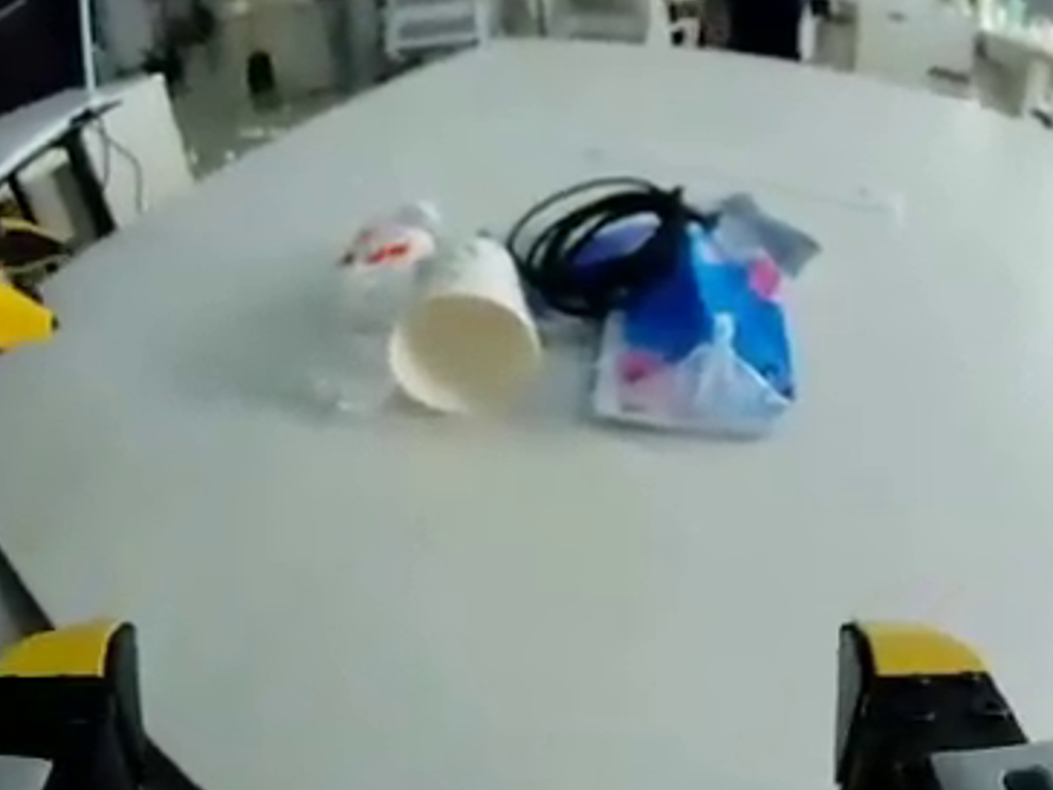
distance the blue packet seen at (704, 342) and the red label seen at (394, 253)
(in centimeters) 17.6 cm
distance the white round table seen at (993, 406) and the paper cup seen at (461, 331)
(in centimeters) 30.1 cm
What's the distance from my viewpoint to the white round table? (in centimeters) 25.7 cm
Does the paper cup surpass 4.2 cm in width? yes
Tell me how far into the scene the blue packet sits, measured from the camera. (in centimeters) 25.8 cm
